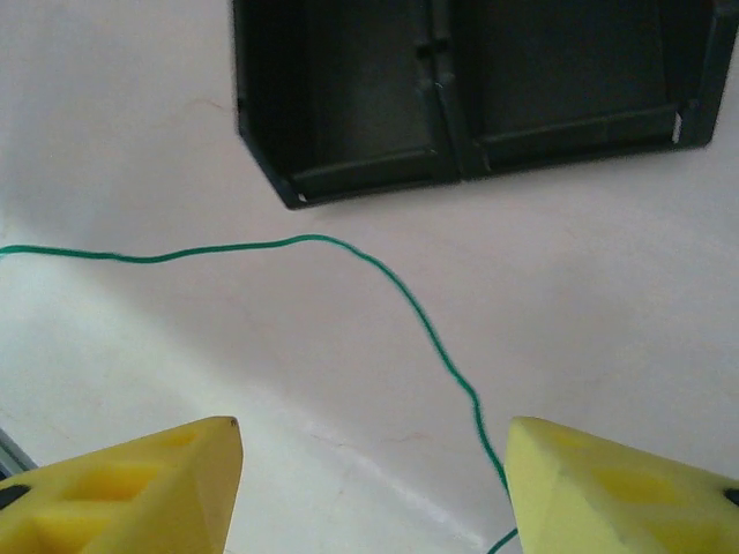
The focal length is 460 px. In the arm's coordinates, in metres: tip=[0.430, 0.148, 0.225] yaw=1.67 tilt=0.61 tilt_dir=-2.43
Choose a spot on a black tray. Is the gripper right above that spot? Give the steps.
Black tray: at (462, 104)
Going straight down, the gripper lands at: (494, 336)
Gap right in the picture ~ -0.007 m
Gap up in the picture ~ 0.123 m
Picture right, in the arm's axes = (cos(yaw), sin(yaw)) = (cos(1.67), sin(1.67)) = (-0.099, 0.995)
Picture up, in the arm's axes = (-sin(yaw), cos(yaw)) = (-0.995, -0.099)
Move = gap right * picture right + gap up * picture up = -0.007 * (-0.099, 0.995) + 0.123 * (-0.995, -0.099) = (-0.122, -0.019) m
New position = tip + move = (0.430, 0.148) + (-0.122, -0.019) = (0.308, 0.129) m
Distance to move = sqrt((-0.122)**2 + (-0.019)**2) = 0.123 m
Lined up (within 0.02 m)? 0.123 >= 0.02, so no
